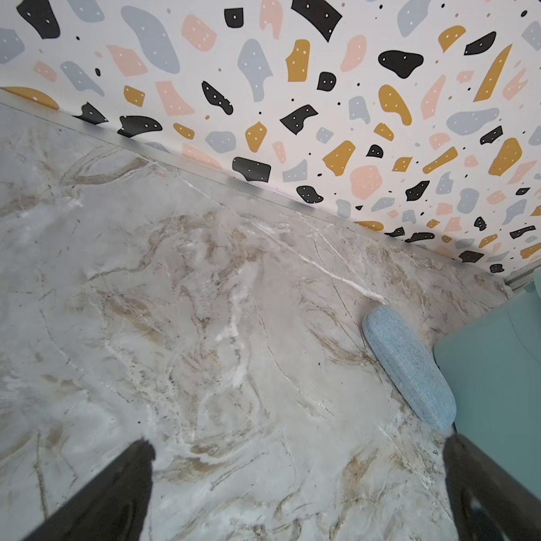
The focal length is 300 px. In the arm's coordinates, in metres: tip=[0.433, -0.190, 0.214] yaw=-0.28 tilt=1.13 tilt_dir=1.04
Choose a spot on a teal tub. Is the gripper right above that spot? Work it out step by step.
Teal tub: at (534, 410)
Spot straight below the gripper: (177, 483)
Offset right in the image ~ 0.323 m
Offset up in the image ~ 0.062 m
Image right, in the arm's axes = (cos(yaw), sin(yaw)) = (cos(-0.28), sin(-0.28)) = (0.961, -0.276)
Image up, in the arm's axes = (-sin(yaw), cos(yaw)) = (0.276, 0.961)
Move = offset right * image right + offset up * image up = 0.323 * (0.961, -0.276) + 0.062 * (0.276, 0.961) = (0.328, -0.030) m
Goal = tip + move = (0.433, -0.190) + (0.328, -0.030) = (0.761, -0.220) m
Distance to move = sqrt(0.328**2 + (-0.030)**2) = 0.329 m
Lined up (within 0.02 m)? 0.329 >= 0.02, so no
